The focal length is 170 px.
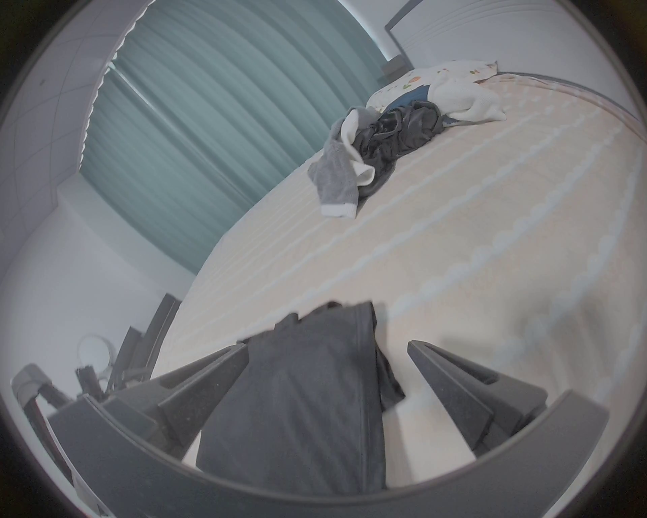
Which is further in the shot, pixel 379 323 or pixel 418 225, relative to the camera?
pixel 418 225

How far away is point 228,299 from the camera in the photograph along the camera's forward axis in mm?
432

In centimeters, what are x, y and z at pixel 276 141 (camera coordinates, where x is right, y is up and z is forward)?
(-38.7, 98.2, 126.3)

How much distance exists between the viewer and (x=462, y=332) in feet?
0.342

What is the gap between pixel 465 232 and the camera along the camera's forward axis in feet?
0.478

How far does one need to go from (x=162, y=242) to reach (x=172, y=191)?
2.783 feet

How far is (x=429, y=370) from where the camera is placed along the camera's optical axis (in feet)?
0.213

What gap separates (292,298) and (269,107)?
1533 millimetres

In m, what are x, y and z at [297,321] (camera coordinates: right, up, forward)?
(-0.031, -0.076, 0.205)

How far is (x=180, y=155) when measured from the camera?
1.205 metres

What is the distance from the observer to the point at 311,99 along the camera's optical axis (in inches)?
41.51

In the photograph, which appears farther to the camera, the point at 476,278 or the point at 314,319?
the point at 314,319

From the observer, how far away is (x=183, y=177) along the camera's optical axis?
1358 mm

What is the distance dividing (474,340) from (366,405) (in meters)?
0.091

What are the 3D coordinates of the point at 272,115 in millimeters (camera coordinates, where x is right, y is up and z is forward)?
(-403, 1140, 1115)

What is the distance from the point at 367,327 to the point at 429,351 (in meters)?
0.072

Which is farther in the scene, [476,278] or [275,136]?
[275,136]

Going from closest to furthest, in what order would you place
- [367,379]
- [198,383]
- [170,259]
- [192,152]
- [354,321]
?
1. [198,383]
2. [367,379]
3. [354,321]
4. [192,152]
5. [170,259]

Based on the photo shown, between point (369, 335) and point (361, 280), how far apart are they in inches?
2.95

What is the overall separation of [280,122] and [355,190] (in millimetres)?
1375

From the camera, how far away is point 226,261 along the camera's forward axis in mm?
722

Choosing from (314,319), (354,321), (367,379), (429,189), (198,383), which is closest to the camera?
(198,383)

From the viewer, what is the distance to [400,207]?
9.11 inches
